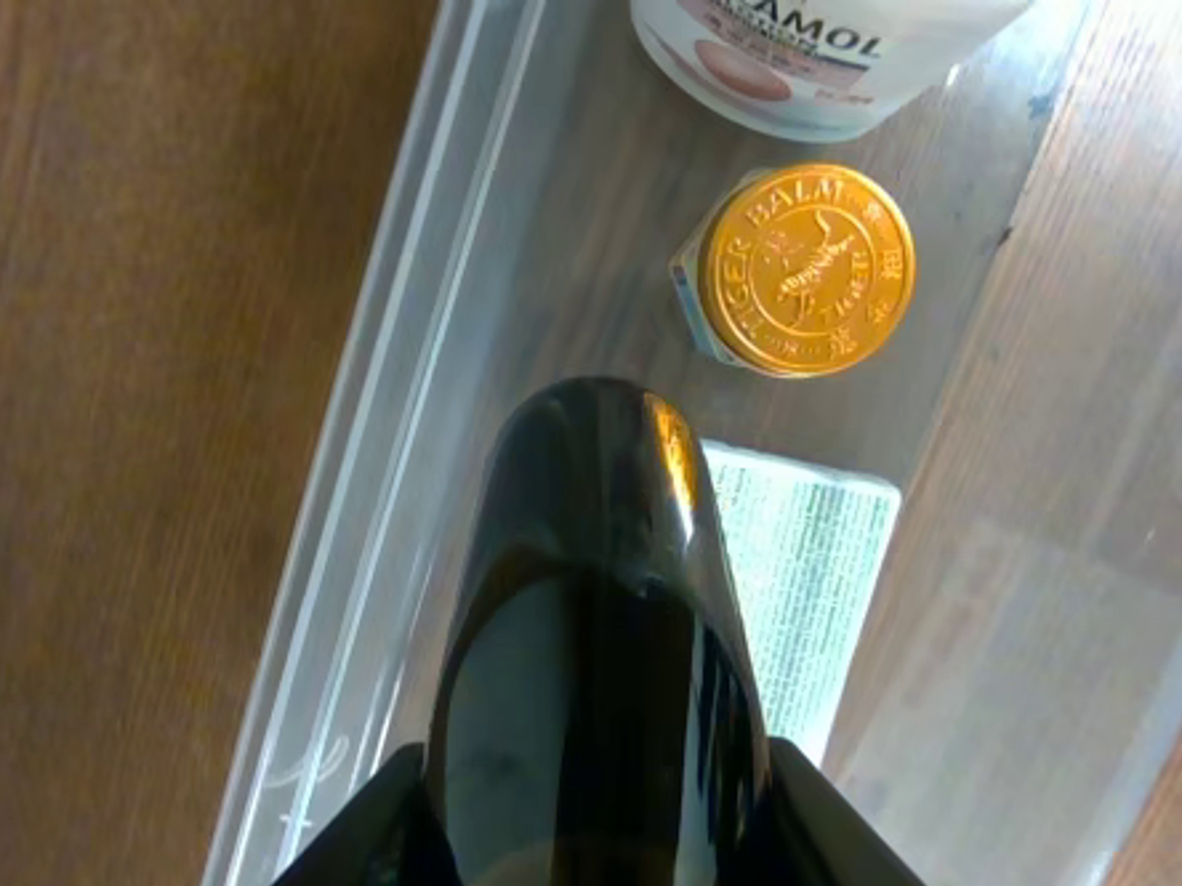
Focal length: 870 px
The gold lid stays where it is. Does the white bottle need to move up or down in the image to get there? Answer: down
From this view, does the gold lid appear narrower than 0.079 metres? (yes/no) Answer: yes
